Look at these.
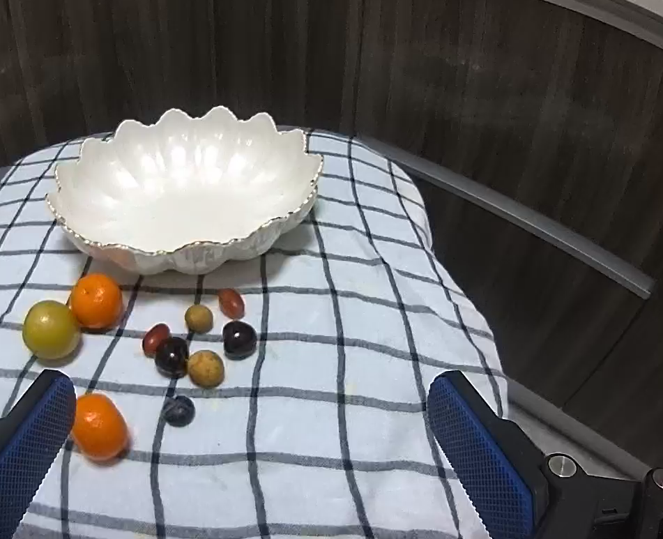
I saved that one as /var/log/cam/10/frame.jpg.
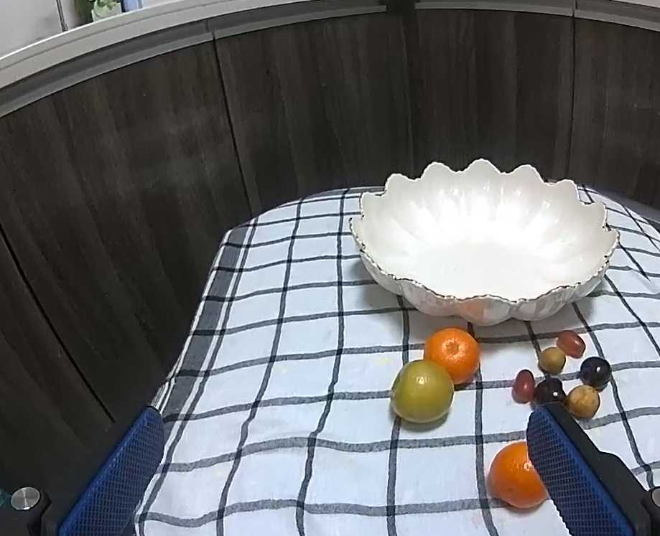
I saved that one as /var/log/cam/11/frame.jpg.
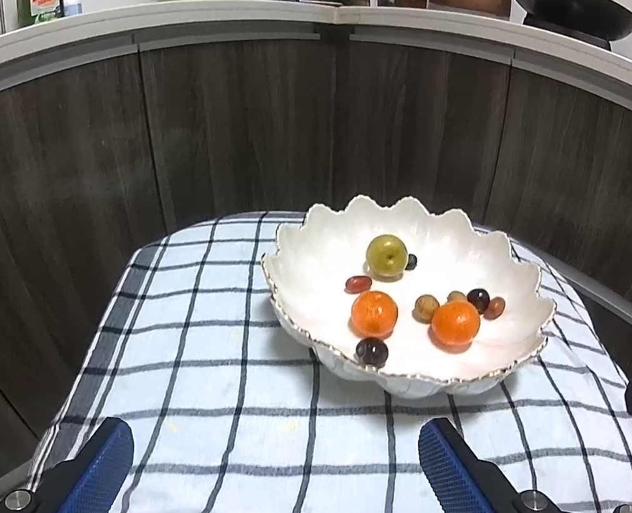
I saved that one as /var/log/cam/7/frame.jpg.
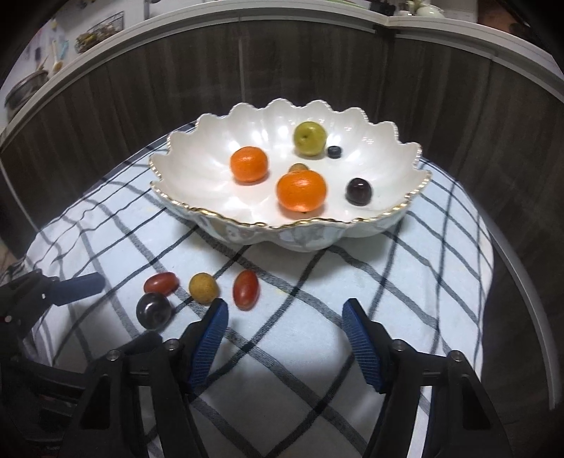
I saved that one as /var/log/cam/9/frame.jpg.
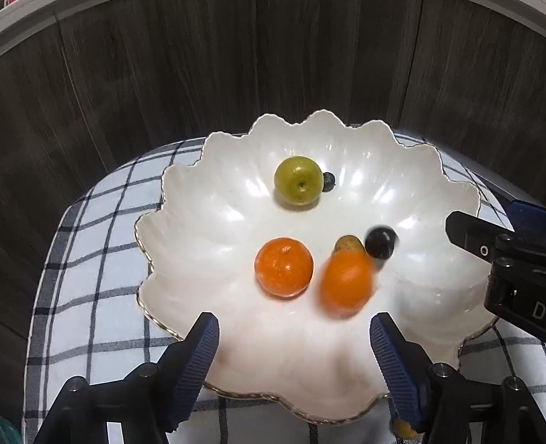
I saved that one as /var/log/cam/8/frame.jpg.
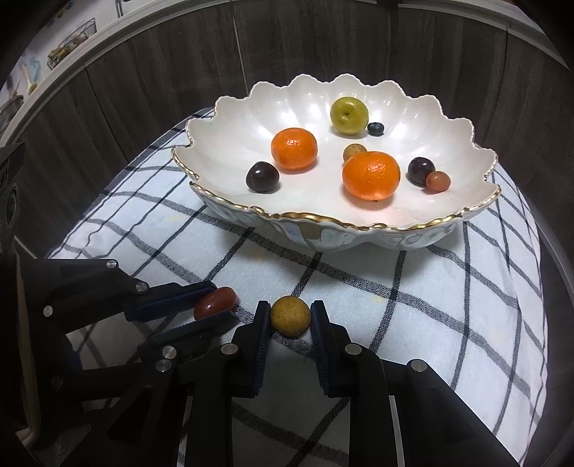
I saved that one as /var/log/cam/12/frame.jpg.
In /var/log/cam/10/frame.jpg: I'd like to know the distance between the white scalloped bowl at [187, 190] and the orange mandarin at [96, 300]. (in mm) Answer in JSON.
{"estimate_mm": 211}
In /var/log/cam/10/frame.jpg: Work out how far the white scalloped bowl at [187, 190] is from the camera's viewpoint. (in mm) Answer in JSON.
{"estimate_mm": 481}
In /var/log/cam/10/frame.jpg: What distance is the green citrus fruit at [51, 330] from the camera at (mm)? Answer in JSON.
{"estimate_mm": 270}
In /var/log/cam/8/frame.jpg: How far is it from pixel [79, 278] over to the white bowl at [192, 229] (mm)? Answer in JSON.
{"estimate_mm": 145}
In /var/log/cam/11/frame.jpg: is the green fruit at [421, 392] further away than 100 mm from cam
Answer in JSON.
{"estimate": true}
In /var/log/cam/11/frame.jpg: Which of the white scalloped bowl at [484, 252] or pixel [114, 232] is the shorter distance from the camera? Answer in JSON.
{"estimate": "white scalloped bowl at [484, 252]"}
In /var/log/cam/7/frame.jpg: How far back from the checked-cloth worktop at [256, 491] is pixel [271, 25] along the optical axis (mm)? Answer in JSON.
{"estimate_mm": 405}
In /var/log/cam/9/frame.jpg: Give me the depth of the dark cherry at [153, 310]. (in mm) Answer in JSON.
{"estimate_mm": 126}
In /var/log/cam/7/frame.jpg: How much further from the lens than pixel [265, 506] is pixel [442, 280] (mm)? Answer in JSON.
{"estimate_mm": 224}
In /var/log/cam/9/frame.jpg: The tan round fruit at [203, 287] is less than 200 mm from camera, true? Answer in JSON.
{"estimate": true}
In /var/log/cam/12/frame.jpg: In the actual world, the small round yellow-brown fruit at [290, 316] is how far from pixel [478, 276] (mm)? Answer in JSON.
{"estimate_mm": 150}
